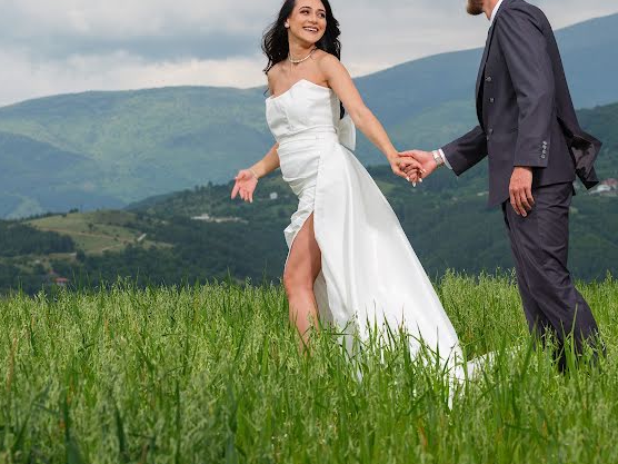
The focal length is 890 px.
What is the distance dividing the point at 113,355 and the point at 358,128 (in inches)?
118

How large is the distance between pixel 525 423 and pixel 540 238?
90.9 inches

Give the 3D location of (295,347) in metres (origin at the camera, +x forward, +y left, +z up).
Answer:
(5.82, 0.09, -0.75)

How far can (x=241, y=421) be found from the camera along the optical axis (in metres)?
4.01

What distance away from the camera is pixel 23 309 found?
26.1 ft

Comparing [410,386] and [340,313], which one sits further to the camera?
[340,313]

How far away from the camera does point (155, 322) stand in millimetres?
7028

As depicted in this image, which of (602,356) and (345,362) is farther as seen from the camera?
(602,356)

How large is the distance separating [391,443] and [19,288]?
233 inches

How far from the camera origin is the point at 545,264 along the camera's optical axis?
20.9 feet

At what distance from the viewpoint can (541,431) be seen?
14.2ft

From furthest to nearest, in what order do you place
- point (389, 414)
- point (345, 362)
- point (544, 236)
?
1. point (544, 236)
2. point (345, 362)
3. point (389, 414)

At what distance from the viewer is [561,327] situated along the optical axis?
6355 millimetres

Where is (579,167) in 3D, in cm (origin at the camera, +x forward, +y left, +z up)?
(655, -200, 48)

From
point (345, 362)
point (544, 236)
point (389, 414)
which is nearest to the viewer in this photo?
point (389, 414)

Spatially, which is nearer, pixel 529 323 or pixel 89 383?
pixel 89 383

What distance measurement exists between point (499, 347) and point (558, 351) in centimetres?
99

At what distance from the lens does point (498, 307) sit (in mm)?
8800

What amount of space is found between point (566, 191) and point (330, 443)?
3.31 meters

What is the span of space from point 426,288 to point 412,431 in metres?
2.94

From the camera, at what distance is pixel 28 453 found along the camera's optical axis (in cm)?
342

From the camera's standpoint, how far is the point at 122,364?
189 inches

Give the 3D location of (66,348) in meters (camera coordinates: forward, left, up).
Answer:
(5.82, 1.57, -0.75)
